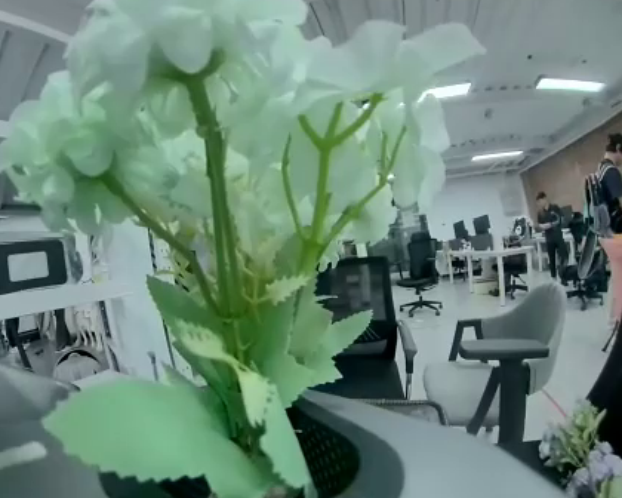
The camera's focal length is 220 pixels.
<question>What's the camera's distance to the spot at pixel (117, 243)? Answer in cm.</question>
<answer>Somewhere near 83.7 cm.</answer>
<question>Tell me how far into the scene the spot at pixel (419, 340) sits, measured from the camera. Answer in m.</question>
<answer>Somewhere near 2.169 m.</answer>
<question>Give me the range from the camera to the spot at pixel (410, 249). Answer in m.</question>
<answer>Around 3.517 m.</answer>
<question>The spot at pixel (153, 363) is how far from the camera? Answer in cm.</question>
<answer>Somewhere near 74.5 cm.</answer>
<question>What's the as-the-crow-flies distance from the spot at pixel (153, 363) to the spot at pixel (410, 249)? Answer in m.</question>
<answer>3.605 m or so.</answer>
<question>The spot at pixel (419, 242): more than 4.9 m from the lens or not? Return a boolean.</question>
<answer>False</answer>
